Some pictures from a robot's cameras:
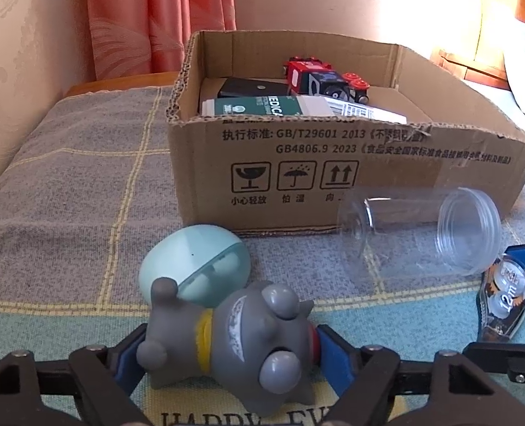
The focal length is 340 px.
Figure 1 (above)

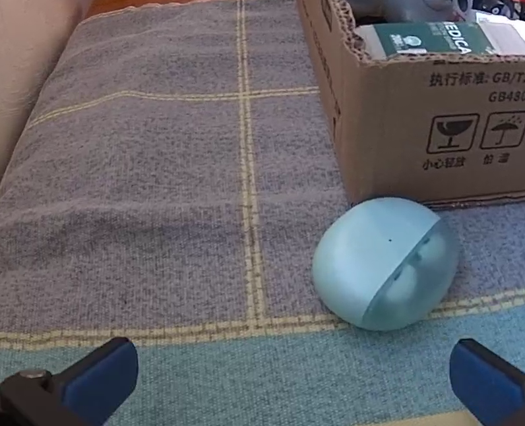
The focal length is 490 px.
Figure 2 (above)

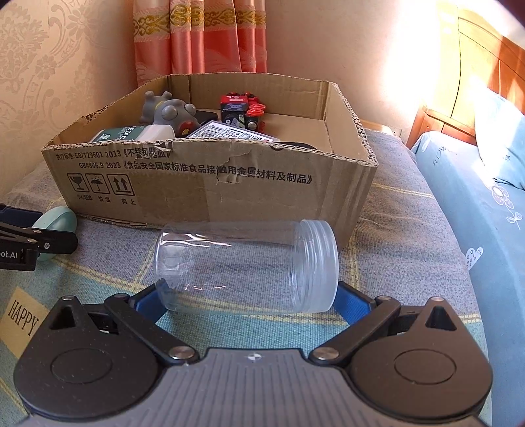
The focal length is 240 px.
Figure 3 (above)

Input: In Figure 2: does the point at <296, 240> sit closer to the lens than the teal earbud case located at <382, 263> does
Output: no
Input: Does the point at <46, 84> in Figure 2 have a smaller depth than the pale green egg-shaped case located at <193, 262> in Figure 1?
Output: no
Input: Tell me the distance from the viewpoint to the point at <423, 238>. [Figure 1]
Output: 16.6 centimetres
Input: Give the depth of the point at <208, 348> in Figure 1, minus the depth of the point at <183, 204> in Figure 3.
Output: -4.1 centimetres
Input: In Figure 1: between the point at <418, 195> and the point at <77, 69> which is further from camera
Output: the point at <77, 69>
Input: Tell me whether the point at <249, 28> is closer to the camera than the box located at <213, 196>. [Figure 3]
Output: no
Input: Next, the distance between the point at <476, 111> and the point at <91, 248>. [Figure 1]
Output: 32.6 centimetres
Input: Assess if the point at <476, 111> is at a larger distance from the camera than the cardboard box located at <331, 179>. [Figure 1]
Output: yes
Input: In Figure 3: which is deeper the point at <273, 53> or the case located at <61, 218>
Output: the point at <273, 53>
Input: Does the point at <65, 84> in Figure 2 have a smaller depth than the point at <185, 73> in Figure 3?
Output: yes
